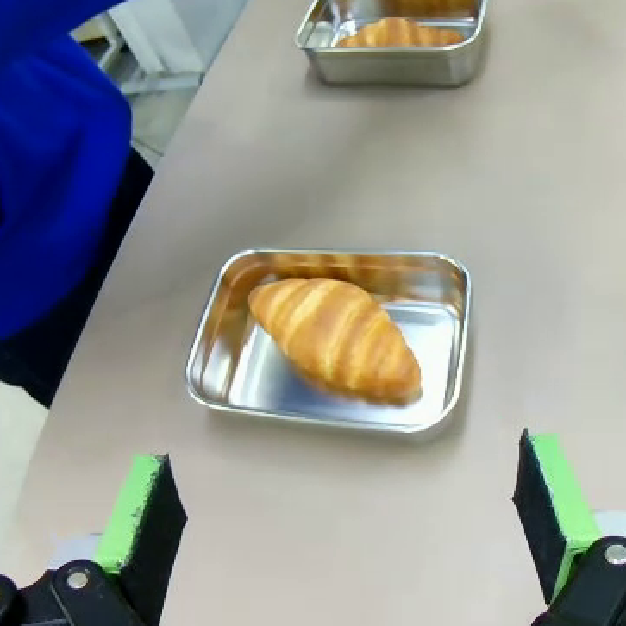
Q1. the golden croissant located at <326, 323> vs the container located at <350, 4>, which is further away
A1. the container

